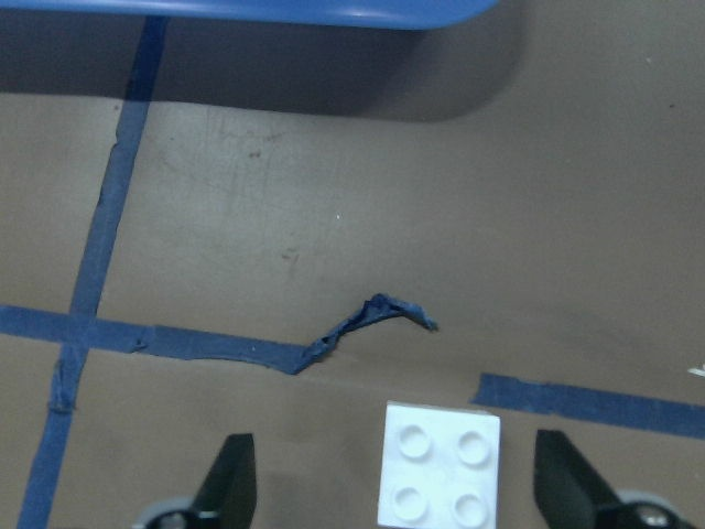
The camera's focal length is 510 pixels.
<question>Work out how far the surface at (435, 339) is from the camera's viewpoint.</question>
<answer>16.7 centimetres</answer>
<question>Depth of the surface at (576, 444) from the viewer?</question>
<answer>15.8 centimetres</answer>
<question>Depth estimate for the surface at (186, 463), please.</question>
<answer>16.4 centimetres</answer>
<question>Can you tell how far the surface at (85, 289) is from the camera?</question>
<answer>17.8 centimetres</answer>
<question>need distance the surface at (576, 444) to the surface at (186, 463)</question>
<answer>12.3 centimetres</answer>
<question>What is the distance between the surface at (58, 225) and the surface at (390, 68), measured point to point?</question>
<answer>13.3 centimetres</answer>
<question>Next: the surface at (58, 225) or the surface at (496, 422), which is closer to the camera?</question>
<answer>The surface at (496, 422)</answer>
<question>what is distance of the surface at (390, 68) to the camera</question>
<answer>18.8 centimetres</answer>
